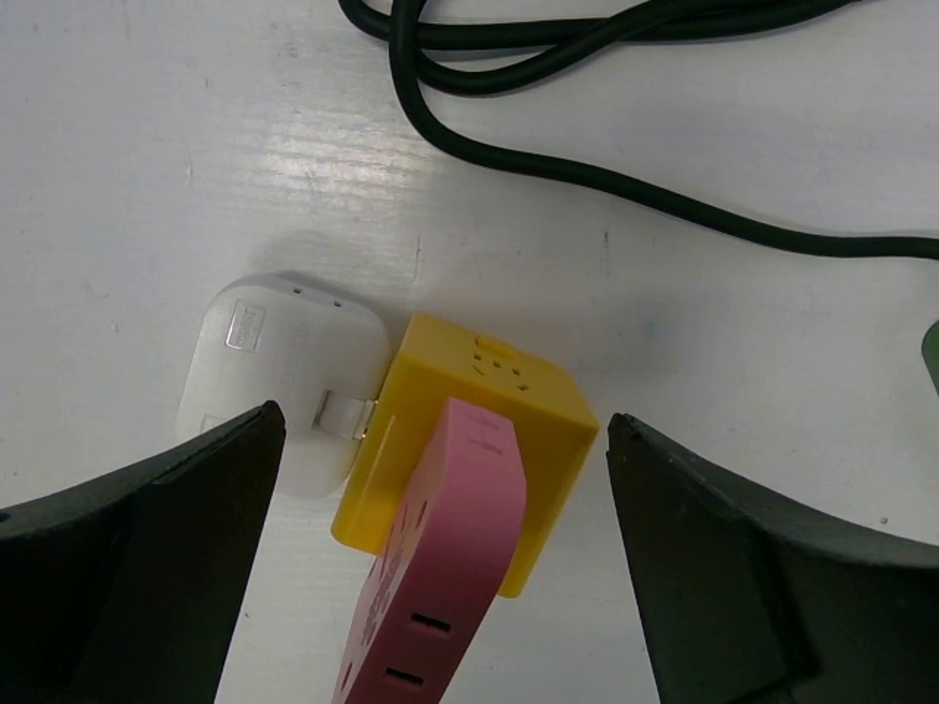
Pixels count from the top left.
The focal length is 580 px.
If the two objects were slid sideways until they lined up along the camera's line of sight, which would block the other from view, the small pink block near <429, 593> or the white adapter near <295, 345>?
the small pink block
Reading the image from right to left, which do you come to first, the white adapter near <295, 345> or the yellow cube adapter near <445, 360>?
the yellow cube adapter
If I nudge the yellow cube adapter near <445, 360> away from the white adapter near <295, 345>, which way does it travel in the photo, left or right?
right
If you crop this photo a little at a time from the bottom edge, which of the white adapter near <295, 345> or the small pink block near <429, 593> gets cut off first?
the small pink block
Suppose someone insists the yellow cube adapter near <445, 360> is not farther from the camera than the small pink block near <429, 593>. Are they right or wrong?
wrong
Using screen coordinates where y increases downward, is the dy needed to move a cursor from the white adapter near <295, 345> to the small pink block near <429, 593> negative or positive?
positive
